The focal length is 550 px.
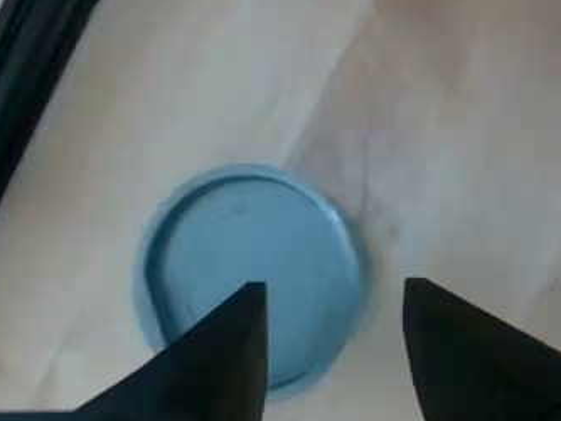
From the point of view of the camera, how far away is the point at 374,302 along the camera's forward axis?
187 mm

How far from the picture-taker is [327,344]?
177 millimetres

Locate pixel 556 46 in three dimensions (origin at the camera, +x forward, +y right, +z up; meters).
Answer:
(0.178, 0.091, 0.054)

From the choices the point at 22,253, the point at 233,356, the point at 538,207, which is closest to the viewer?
the point at 233,356

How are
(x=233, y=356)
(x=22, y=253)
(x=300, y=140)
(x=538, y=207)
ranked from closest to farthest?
1. (x=233, y=356)
2. (x=538, y=207)
3. (x=300, y=140)
4. (x=22, y=253)

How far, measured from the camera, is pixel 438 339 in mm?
86

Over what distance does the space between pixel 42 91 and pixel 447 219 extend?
16.7 cm

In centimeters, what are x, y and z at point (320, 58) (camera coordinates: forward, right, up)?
(19.7, 1.5, 5.5)

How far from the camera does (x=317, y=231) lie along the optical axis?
182 millimetres

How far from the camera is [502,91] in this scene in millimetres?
181

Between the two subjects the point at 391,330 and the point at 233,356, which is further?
the point at 391,330

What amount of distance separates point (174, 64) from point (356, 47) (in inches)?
2.76

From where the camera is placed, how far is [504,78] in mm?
181

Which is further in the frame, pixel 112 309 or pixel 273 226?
pixel 112 309

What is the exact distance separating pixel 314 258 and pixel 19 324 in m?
0.130

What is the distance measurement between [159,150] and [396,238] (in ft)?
0.313

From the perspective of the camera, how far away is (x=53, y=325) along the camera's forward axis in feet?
0.722

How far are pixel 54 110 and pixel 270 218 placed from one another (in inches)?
4.17

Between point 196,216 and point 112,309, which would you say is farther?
point 112,309

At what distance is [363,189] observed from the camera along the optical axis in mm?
191

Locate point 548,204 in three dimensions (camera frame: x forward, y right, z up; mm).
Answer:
(176, 87, 2)

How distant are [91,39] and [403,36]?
0.124 metres

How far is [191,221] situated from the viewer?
0.193 meters
